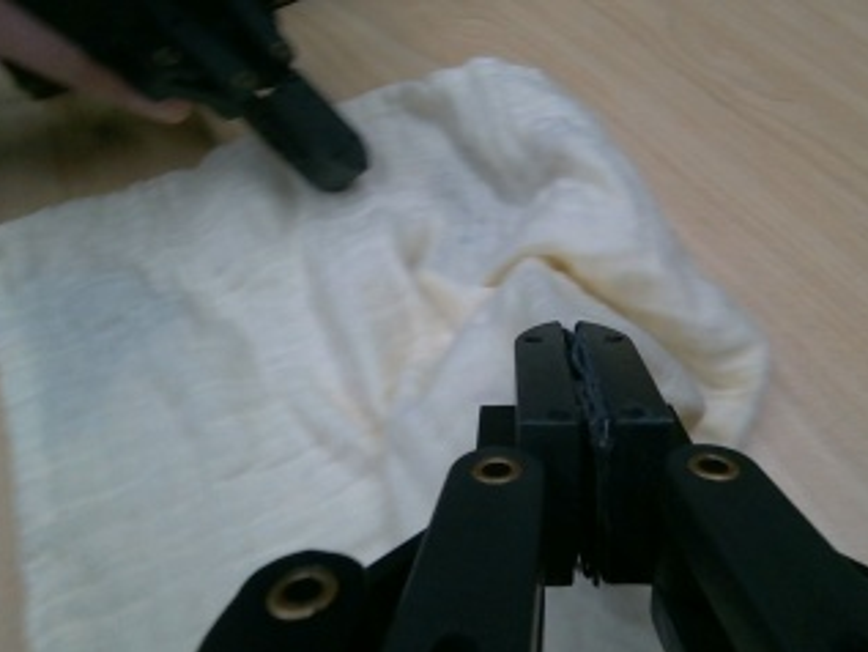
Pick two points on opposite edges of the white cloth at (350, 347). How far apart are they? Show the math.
Actual size ≈ 20.9 cm
Endpoints: (13, 469), (668, 233)
Size in pixels = √((668 − 13)² + (469 − 233)²) = 696 px
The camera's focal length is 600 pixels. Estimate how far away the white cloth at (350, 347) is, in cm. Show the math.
Distance = focal length × actual size ÷ size in pixels = 600 × 20.9 ÷ 696 = 18.0 cm
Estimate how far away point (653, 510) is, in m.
0.07
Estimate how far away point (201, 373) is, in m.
0.19
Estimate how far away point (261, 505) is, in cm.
16.4
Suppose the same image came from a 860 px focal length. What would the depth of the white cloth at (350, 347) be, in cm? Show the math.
Distance = focal length × actual size ÷ size in pixels = 860 × 20.9 ÷ 696 = 25.8 cm
